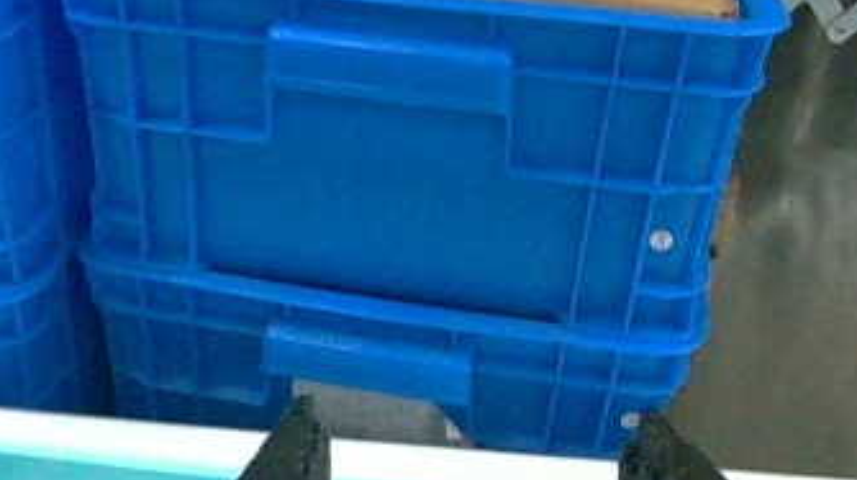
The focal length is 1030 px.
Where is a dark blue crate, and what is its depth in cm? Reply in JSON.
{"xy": [211, 347], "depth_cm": 54.2}
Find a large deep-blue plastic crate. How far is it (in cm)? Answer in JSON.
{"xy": [427, 147], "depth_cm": 46.8}
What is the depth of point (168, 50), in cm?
46.3
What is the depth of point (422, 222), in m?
0.490
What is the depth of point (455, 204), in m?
0.482
